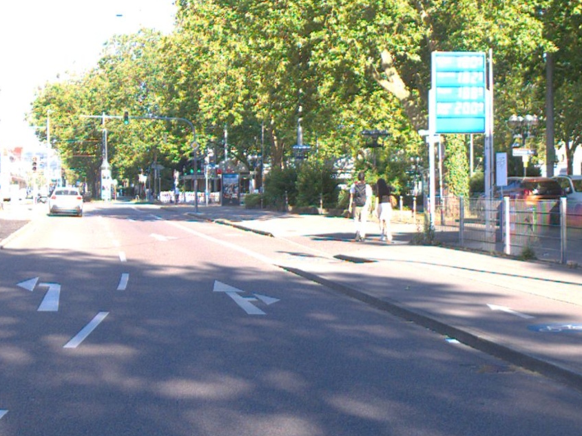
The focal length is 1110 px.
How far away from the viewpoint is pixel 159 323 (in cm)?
1186

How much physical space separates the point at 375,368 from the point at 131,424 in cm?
305

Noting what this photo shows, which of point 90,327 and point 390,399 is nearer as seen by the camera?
point 390,399

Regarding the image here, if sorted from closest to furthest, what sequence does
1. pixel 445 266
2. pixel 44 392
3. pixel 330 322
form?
pixel 44 392, pixel 330 322, pixel 445 266

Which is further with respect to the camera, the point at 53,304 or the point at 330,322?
the point at 53,304

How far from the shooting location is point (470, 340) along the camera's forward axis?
11341mm

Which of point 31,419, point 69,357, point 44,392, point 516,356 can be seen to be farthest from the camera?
point 516,356

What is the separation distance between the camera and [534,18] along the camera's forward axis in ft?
128

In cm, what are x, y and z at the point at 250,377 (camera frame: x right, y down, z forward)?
(-32, 118, 873)

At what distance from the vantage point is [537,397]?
8277mm

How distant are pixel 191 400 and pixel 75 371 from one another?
1364 mm

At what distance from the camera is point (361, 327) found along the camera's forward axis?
12.1 metres

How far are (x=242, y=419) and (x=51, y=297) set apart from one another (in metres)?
7.41

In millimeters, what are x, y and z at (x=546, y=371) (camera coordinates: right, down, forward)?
(2137, 1228, 9480)

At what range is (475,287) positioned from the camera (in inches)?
595

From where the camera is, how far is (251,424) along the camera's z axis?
277 inches

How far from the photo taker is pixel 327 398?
803cm

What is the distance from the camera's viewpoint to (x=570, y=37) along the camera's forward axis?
4267 cm

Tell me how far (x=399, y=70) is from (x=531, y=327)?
3442cm

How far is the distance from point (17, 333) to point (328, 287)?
21.8ft

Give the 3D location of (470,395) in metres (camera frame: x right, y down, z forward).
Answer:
(1.31, 1.23, 8.24)

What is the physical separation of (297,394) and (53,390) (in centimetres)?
176

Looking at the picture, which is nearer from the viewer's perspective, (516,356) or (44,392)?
(44,392)
